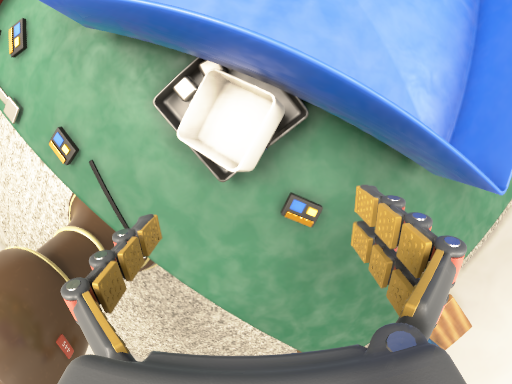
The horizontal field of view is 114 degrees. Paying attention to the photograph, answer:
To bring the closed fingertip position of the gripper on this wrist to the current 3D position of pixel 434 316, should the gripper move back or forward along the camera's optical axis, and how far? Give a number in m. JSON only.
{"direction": "back", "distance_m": 0.112}

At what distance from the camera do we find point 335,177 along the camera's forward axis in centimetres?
35.4

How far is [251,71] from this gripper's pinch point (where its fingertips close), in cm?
16.1

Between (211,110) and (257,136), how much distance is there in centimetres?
9.6

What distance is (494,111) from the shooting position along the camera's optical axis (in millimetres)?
214

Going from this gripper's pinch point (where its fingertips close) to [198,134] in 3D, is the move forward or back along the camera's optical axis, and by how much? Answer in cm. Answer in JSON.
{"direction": "forward", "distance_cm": 15.1}

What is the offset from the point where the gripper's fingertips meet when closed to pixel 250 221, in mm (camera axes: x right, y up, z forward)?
(-8, -23, 207)

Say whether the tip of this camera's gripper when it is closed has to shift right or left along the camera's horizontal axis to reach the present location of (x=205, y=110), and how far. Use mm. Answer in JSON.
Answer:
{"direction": "left", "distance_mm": 62}

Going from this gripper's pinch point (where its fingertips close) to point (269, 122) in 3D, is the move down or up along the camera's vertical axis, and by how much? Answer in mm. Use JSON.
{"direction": "up", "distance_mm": 91}

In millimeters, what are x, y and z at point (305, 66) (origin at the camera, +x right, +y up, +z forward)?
(35, 89, 165)

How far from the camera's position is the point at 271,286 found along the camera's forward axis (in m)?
0.414

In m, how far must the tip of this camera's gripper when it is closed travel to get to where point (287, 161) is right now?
0.194

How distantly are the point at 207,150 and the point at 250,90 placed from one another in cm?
8.7

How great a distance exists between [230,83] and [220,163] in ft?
0.369

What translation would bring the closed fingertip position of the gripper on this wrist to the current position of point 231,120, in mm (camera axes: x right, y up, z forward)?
(-30, 108, 139)

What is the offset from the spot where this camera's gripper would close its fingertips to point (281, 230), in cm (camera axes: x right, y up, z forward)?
(3.8, -3.8, 21.2)

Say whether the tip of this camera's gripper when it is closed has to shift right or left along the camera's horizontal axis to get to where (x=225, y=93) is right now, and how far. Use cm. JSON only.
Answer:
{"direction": "left", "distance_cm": 3.9}

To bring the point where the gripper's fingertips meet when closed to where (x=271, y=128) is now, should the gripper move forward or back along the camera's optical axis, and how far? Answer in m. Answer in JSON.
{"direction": "forward", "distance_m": 0.106}

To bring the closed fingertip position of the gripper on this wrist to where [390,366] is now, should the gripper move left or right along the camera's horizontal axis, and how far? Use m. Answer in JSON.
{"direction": "right", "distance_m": 0.027}

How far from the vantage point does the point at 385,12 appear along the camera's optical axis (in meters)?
0.251
